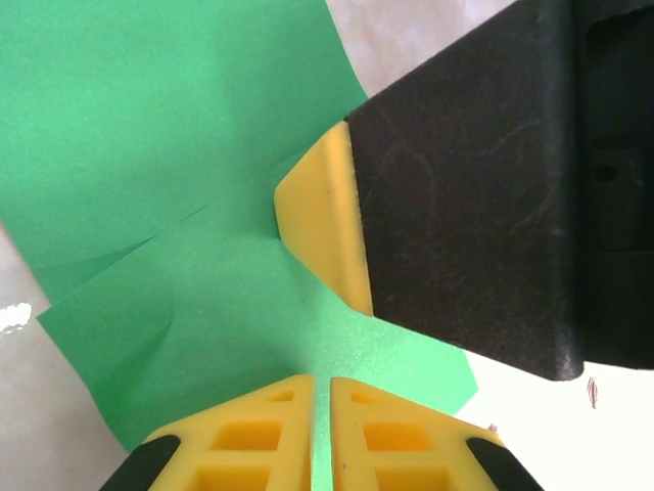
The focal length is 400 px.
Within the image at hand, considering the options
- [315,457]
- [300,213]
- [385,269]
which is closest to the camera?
[385,269]

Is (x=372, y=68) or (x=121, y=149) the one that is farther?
(x=372, y=68)

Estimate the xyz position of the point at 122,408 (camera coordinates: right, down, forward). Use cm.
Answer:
(-4.4, 3.5, 8.8)

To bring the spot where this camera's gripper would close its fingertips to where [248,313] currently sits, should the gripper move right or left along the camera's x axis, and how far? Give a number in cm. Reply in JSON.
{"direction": "left", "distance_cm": 1.9}

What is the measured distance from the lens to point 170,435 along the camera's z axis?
65mm

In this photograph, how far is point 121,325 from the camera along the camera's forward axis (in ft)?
0.291

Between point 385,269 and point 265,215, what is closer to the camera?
point 385,269

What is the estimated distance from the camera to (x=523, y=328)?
0.198 feet

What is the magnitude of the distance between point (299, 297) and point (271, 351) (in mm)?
16

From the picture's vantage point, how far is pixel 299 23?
112mm

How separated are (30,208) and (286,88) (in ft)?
0.222

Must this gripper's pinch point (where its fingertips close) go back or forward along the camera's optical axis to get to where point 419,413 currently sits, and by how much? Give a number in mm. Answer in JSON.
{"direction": "back", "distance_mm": 21}

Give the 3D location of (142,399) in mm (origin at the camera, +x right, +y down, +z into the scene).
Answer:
(-40, 34, 90)

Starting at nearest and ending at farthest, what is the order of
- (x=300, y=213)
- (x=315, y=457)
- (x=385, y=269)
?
(x=385, y=269) → (x=300, y=213) → (x=315, y=457)

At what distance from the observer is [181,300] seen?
0.311 feet

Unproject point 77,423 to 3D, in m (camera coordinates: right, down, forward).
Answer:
(-0.052, 0.037, 0.084)

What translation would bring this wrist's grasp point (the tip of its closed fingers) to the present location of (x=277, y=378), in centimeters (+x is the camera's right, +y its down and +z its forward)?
(-1.2, 0.0, 1.2)

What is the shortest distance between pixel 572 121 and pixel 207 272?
79 mm

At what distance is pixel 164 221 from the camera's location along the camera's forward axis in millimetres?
94

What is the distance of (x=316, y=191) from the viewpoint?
78 mm

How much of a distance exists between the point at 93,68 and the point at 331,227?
6.5cm

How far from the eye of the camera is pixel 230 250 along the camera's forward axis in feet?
0.331

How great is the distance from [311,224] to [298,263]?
27mm

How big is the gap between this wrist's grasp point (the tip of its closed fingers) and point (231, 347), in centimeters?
2.6

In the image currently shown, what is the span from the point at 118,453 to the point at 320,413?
0.164 feet

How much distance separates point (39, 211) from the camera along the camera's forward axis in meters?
0.083

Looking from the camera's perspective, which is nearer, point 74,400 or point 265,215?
point 74,400
